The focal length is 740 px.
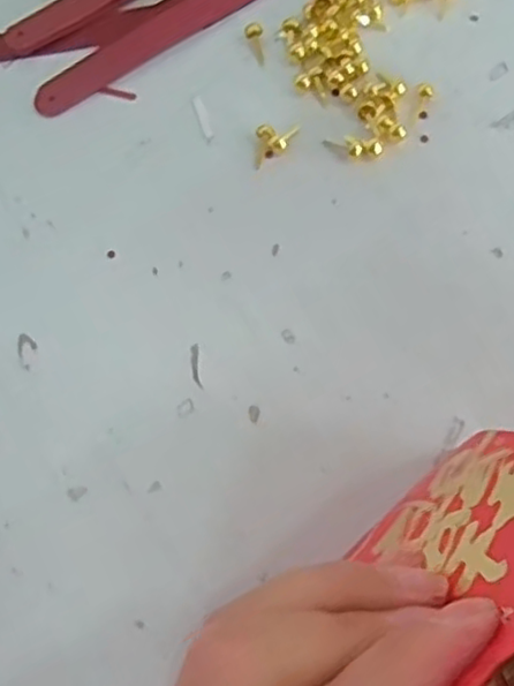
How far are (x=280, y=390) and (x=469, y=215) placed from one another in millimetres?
95

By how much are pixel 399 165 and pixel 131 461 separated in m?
0.147

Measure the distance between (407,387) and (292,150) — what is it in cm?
10.2

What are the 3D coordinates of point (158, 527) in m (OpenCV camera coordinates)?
(-0.032, 0.061, 0.246)

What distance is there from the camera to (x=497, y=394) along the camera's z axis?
247mm

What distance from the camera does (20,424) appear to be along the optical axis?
0.858ft

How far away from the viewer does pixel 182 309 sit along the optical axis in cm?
26.9

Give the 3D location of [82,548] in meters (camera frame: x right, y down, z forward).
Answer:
(-0.057, 0.067, 0.245)

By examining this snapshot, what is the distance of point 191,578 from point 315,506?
0.046m

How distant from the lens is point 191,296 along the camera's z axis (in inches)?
10.65

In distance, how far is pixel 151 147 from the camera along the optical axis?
0.957ft

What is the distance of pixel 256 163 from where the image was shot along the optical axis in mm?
284

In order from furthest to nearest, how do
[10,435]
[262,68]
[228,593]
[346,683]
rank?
1. [262,68]
2. [10,435]
3. [228,593]
4. [346,683]

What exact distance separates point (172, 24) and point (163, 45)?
0.034ft

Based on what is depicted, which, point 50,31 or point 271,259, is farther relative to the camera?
point 50,31

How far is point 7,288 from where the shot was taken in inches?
10.92

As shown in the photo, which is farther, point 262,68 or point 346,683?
point 262,68

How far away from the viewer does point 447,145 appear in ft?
0.914

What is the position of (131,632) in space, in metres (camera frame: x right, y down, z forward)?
(-0.039, 0.091, 0.236)

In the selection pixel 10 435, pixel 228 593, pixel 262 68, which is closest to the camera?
pixel 228 593

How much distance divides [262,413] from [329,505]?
3.8 centimetres

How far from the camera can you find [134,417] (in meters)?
0.258

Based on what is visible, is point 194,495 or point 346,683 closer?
point 346,683
